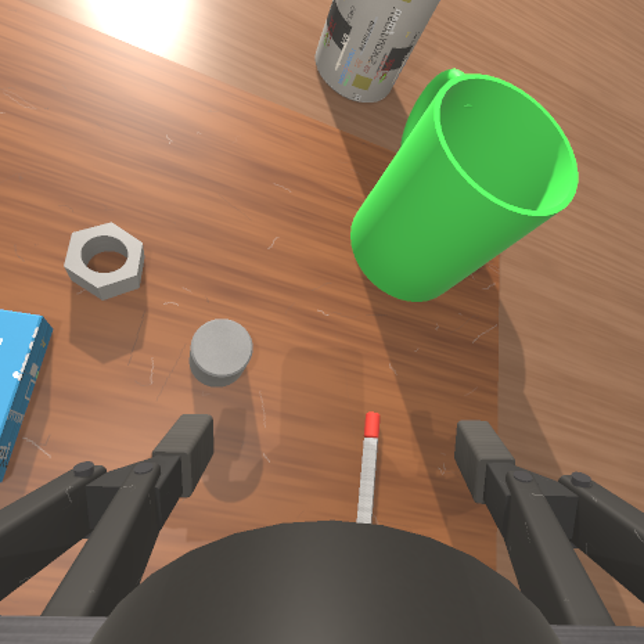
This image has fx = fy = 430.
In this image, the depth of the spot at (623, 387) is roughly 322mm.
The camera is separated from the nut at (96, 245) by 230mm.
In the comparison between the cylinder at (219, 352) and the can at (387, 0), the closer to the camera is the cylinder.
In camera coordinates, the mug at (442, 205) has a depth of 203mm.
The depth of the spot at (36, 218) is 234mm.
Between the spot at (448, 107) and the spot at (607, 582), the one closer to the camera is the spot at (448, 107).
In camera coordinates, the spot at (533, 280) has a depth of 330mm.
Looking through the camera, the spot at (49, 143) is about 249mm away.
